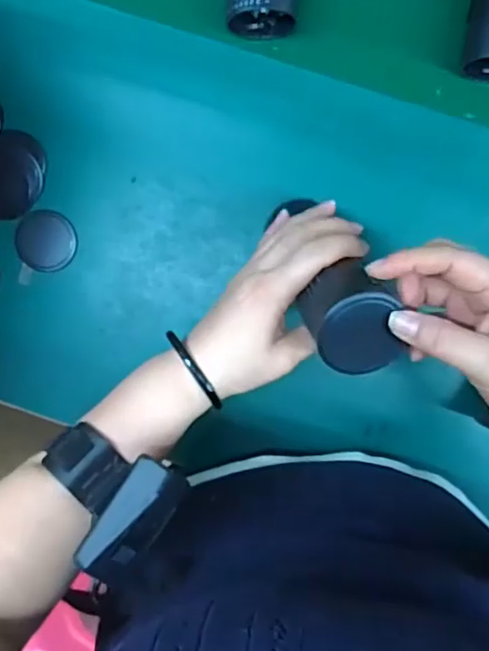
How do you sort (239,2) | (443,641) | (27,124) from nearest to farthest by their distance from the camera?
1. (443,641)
2. (239,2)
3. (27,124)

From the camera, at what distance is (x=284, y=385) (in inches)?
20.35

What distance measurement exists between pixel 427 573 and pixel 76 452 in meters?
0.198

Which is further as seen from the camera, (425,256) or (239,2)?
(239,2)

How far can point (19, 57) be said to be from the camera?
0.481 m

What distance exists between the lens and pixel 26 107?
489mm

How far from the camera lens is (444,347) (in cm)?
32.1

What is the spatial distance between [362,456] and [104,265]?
0.268 m

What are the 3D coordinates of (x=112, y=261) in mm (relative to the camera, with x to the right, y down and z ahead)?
(-115, -55, 508)

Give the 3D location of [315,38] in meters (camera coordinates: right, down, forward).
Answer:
(0.059, -0.241, 0.507)

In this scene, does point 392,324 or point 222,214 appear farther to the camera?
point 222,214

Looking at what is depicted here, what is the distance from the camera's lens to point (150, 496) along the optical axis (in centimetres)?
31.8

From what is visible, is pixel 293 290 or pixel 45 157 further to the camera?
pixel 45 157

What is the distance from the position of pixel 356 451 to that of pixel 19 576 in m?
0.286

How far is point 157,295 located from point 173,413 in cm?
16.4

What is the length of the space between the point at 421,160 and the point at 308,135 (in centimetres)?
9.7

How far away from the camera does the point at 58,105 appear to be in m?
0.488

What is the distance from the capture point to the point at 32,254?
0.506 metres

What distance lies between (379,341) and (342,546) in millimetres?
115

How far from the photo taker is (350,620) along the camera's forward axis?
0.704 feet

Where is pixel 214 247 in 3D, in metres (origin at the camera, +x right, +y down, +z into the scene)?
(-0.026, -0.066, 0.503)

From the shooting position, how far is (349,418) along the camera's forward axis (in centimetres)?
51.1

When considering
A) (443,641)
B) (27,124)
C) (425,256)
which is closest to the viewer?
(443,641)
